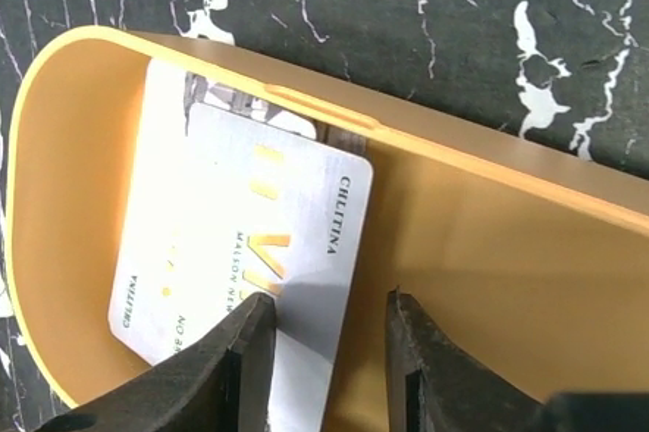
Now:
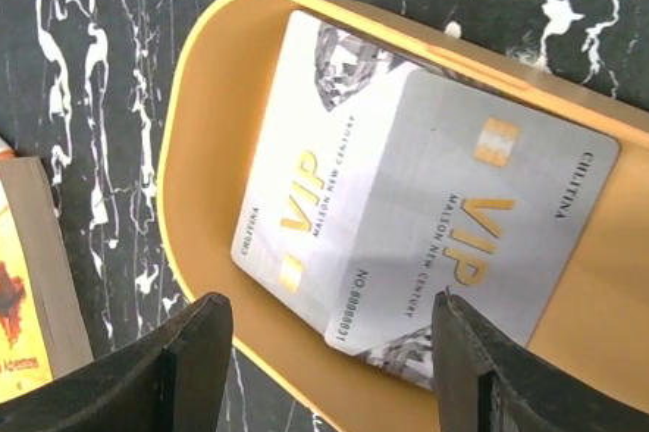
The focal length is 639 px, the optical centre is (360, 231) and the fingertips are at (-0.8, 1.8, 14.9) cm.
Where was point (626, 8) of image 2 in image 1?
[621, 101]
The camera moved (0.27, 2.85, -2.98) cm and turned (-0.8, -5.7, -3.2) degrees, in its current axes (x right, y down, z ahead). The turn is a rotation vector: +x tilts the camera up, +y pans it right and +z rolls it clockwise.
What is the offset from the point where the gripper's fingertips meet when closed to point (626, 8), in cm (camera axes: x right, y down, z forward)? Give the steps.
Same point in image 1: (621, 101)
Lens distortion: small
Without the rotation = (621, 101) rotated by (0.8, 5.7, 3.2) degrees = (707, 103)
Parallax in y = 103 - 8 = 95 px
Pixels from centre = 103 - 231 = -128 px
Depth = (focal length * move down - pixels from centre * move ahead) / parallax = (639 * 2.85 - (-128) * (-2.98)) / 95 = (1821.15 - 381.44) / 95 = 1439.71 / 95 = 15.2 cm
Right of the camera = (x - centre x) * depth / focal length = (626 - 360) * 15.2 / 639 = 6.3 cm
Down from the camera = (y - centre y) * depth / focal length = (8 - 231) * 15.2 / 639 = -5.3 cm
Offset = (right, down, depth) - fingertips = (6.3, -5.3, 15.2) - (-0.8, 1.8, 14.9) = (7.1, -7.1, 0.3) cm
Between the fingers? no
